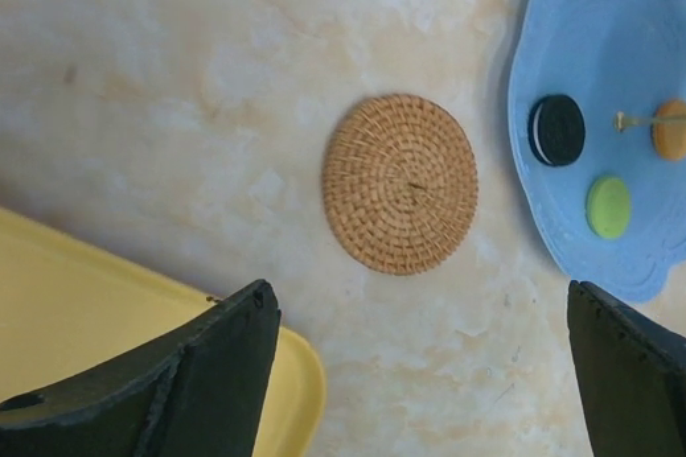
1. Does the black sandwich cookie at x=554, y=115 come before or after the image centre in a left-to-right scan?
after
2. If a robot mixed up left and right and fetched what it thought was the right one of the black sandwich cookie at x=554, y=115 and the orange cookie at x=670, y=135 in this image, which would it bring, the black sandwich cookie at x=554, y=115 or the orange cookie at x=670, y=135?
the black sandwich cookie
